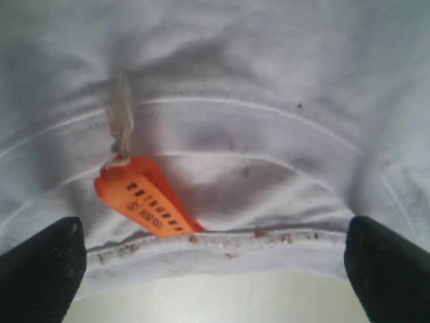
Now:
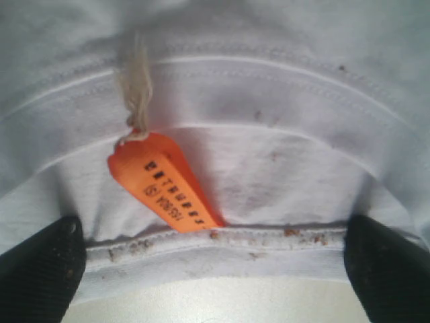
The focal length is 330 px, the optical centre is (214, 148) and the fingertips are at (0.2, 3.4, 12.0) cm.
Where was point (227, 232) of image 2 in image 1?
[204, 236]
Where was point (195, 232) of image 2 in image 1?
[175, 237]
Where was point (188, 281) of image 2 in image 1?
[172, 279]
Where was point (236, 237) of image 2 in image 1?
[212, 241]
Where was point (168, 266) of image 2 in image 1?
[153, 266]
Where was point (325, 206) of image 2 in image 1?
[289, 213]
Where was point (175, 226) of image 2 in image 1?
[156, 233]
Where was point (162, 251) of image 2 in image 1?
[147, 253]
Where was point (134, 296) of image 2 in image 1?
[123, 293]
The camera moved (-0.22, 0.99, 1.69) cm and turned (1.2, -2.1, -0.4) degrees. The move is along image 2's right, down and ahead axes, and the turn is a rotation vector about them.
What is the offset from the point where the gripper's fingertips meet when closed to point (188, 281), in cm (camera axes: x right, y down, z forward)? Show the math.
Match in image 1: (172, 279)
Lens distortion: small
With the camera's turn undone = (172, 279) rotated by (-1.2, 2.1, 0.4) degrees = (183, 286)
Shift in x = 183 − 188 = -5 px, too small to triangulate
Estimated depth ≈ 12.7 cm
Right of the camera = (x − centre x) × depth / focal length = (188 − 214) × 12.7 / 330 = -1.0 cm
Down from the camera = (y − centre y) × depth / focal length = (281 − 148) × 12.7 / 330 = 5.1 cm
Offset = (right, down, depth) − fingertips = (-1.0, 5.1, 12.7) − (0.2, 3.4, 12.0) = (-1.2, 1.7, 0.7) cm
If I closed now, would that point be between the fingertips? no
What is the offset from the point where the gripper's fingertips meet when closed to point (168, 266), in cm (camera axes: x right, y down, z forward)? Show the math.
Match in image 1: (153, 266)
Lens distortion: small
With the camera's turn undone = (153, 266) rotated by (-1.2, 2.1, 0.4) degrees = (164, 273)
Shift in y = 273 − 266 = 7 px, too small to triangulate
Estimated depth ≈ 12.3 cm
Right of the camera = (x − centre x) × depth / focal length = (168 − 214) × 12.3 / 330 = -1.7 cm
Down from the camera = (y − centre y) × depth / focal length = (266 − 148) × 12.3 / 330 = 4.4 cm
Offset = (right, down, depth) − fingertips = (-1.7, 4.4, 12.3) − (0.2, 3.4, 12.0) = (-1.9, 1.0, 0.3) cm
If I closed now, would that point be between the fingertips? maybe
